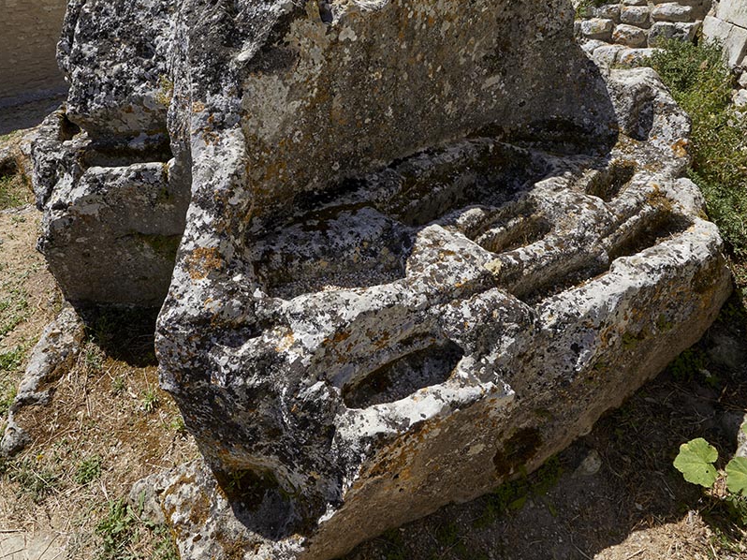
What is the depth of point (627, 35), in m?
6.008
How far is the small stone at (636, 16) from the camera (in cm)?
591.8
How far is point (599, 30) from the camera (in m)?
6.180
